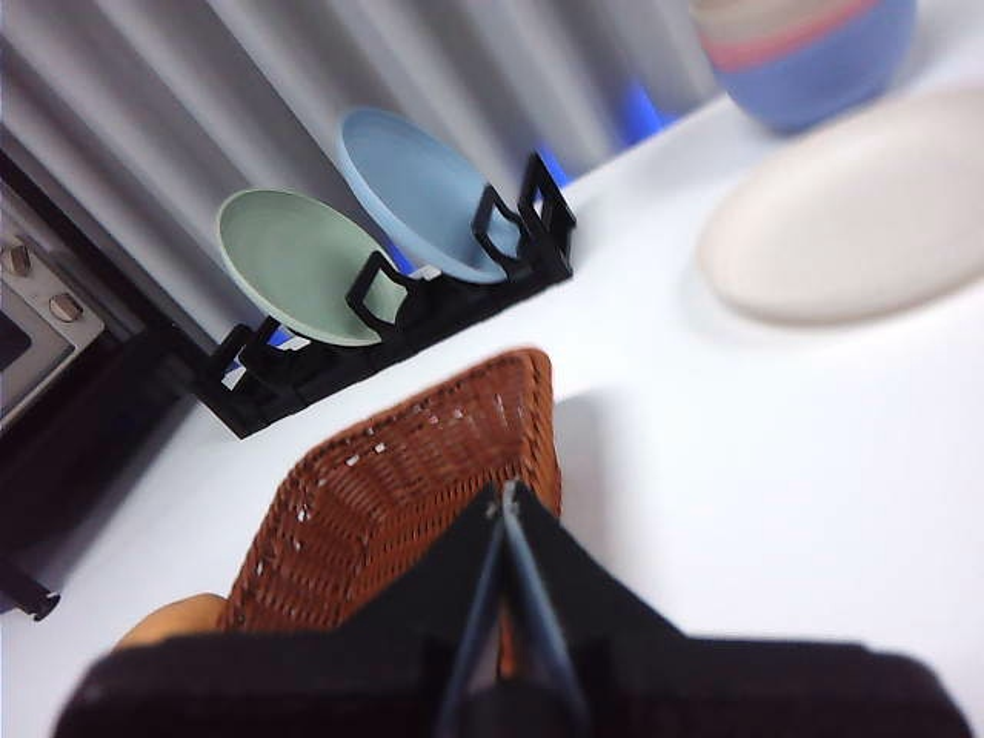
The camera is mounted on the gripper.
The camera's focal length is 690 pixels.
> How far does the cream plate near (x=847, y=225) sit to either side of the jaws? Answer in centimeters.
right by 21.0
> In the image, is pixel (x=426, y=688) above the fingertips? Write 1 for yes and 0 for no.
0
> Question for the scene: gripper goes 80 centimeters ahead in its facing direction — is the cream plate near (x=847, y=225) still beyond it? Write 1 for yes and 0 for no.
0
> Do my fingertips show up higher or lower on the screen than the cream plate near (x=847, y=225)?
lower
